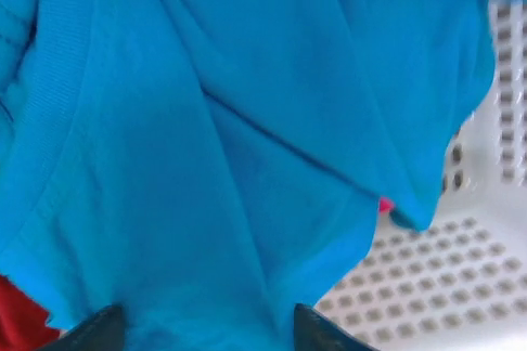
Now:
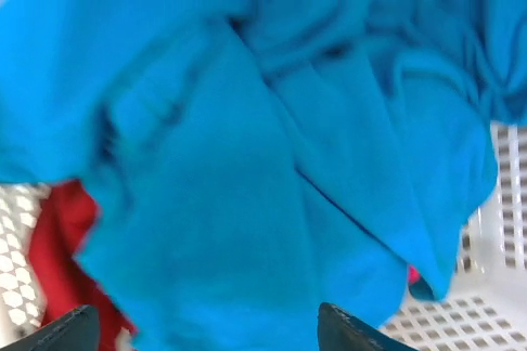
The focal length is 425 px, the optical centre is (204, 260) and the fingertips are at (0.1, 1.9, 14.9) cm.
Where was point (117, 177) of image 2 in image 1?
[2, 122]
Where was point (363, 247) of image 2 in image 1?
[315, 184]
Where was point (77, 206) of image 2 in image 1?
out of view
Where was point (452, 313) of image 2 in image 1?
[440, 240]
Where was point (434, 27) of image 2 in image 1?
out of view
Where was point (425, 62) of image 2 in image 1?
out of view
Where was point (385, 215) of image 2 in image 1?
[339, 142]
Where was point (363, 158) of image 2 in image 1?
[306, 69]
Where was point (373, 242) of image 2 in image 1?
[328, 176]
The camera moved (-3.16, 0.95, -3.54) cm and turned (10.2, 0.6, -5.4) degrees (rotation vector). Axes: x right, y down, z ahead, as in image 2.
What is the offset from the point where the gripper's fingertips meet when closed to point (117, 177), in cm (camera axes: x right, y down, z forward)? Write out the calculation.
Same point in image 1: (2, 122)
Lens distortion: small
Corrected for the turn = (2, 122) rotated by (-10.2, -0.6, 5.4) degrees = (15, 184)
Shift in x = 15 - 117 = -102 px
Pixels from centre = 15 - 204 = -189 px
Depth = (focal length * move right - pixels from centre * move ahead) / shift = (425 * (-3.16) - (-189) * (-3.54)) / (-102) = (-1343 - 669.06) / (-102) = -2012.06 / (-102) = 19.7 cm
Right of the camera = (x - centre x) * depth / focal length = (117 - 204) * 19.7 / 425 = -4.0 cm
Down from the camera = (y - centre y) * depth / focal length = (177 - 260) * 19.7 / 425 = -3.8 cm
Offset = (right, down, depth) - fingertips = (-4.0, -3.8, 19.7) - (0.1, 1.9, 14.9) = (-4.1, -5.7, 4.8) cm
Between the fingers? no
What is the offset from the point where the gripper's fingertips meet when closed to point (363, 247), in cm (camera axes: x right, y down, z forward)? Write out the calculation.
Same point in image 1: (315, 184)
Lens distortion: small
Corrected for the turn = (315, 184) rotated by (-10.2, -0.6, 5.4) degrees = (312, 271)
Shift in x = 312 - 363 = -51 px
Pixels from centre = 312 - 204 = 108 px
Depth = (focal length * move right - pixels from centre * move ahead) / shift = (425 * (-3.16) - 108 * (-3.54)) / (-51) = (-1343 - (-382.32)) / (-51) = -960.68 / (-51) = 18.8 cm
Right of the camera = (x - centre x) * depth / focal length = (363 - 204) * 18.8 / 425 = 7.0 cm
Down from the camera = (y - centre y) * depth / focal length = (247 - 260) * 18.8 / 425 = -0.6 cm
Offset = (right, down, depth) - fingertips = (7.0, -0.6, 18.8) - (0.1, 1.9, 14.9) = (6.9, -2.5, 3.9) cm
Between the fingers? no
